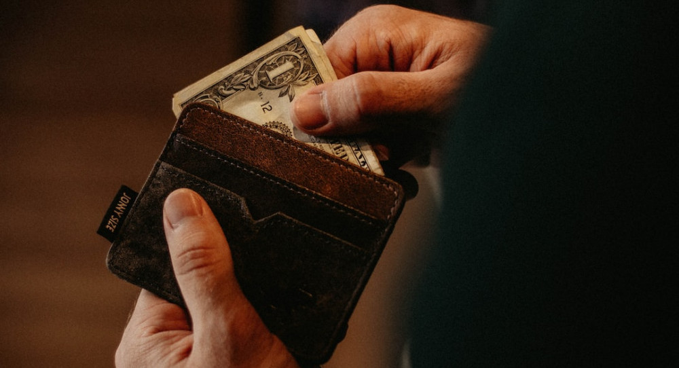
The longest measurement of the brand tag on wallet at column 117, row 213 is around 22 mm.
